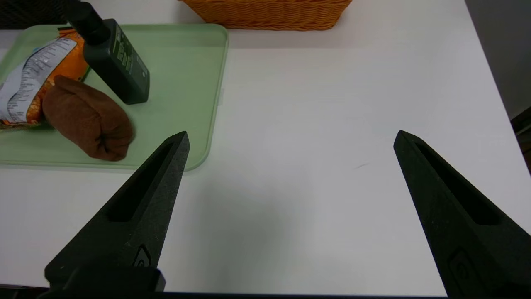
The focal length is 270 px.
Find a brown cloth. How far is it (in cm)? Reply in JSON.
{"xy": [84, 113], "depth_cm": 31.5}
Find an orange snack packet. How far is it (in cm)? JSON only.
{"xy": [58, 59], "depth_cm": 38.6}
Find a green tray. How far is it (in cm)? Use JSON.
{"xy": [181, 50], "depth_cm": 44.4}
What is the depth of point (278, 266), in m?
0.298
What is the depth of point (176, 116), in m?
0.388
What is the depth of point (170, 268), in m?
0.304
